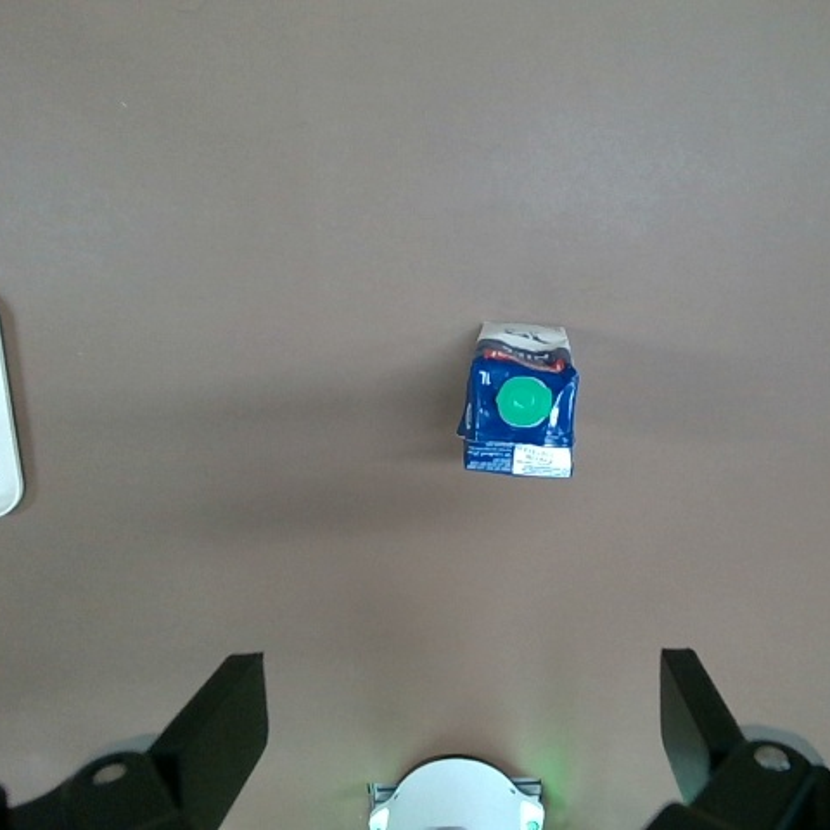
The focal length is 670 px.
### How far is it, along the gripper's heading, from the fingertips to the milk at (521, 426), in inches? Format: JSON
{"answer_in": 10.5}

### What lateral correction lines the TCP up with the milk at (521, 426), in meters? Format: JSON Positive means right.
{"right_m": 0.022}

